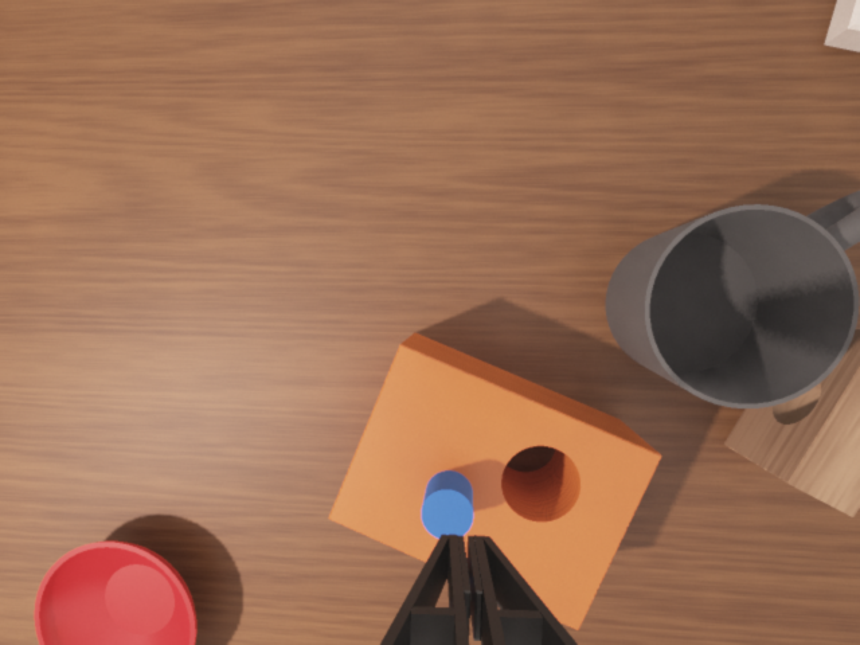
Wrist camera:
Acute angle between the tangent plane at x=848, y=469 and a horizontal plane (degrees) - 0°
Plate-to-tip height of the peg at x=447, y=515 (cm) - 2 centimeters
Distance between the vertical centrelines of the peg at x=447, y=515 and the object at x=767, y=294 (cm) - 13 centimeters
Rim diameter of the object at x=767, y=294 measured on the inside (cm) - 7 centimeters
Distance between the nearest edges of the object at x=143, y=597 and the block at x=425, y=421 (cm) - 9 centimeters
